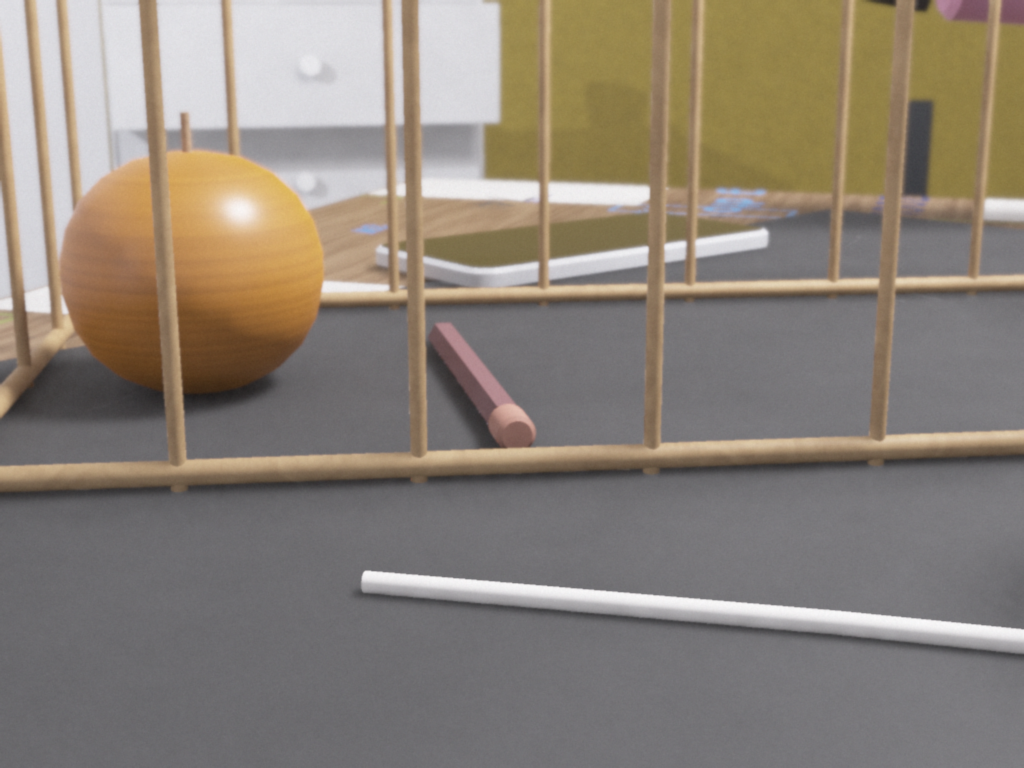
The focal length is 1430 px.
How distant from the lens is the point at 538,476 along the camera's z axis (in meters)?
0.309

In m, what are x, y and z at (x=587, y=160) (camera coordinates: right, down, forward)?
(0.174, -0.515, 3.297)

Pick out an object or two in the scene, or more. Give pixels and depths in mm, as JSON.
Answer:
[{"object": "pencil", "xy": [483, 389], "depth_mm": 347}]

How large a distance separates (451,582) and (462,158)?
192.4 cm

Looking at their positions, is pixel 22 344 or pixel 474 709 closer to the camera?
pixel 474 709

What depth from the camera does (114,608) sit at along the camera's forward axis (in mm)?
241

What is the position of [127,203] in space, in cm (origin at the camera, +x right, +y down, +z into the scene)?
(-9.3, -4.4, 34.6)

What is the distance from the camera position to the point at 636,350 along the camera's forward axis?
0.421 meters

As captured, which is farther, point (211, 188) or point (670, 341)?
point (670, 341)

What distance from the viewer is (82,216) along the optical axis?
1.159 feet

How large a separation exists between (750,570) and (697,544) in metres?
0.015

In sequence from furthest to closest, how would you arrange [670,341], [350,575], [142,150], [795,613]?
[142,150] > [670,341] > [350,575] > [795,613]

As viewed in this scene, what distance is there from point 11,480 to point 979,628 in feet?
0.624

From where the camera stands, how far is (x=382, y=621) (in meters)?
0.236

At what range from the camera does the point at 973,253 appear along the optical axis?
496mm

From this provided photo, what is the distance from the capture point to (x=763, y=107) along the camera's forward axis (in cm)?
336.1

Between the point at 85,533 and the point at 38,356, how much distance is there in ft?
0.427

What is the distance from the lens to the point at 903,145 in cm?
29.8
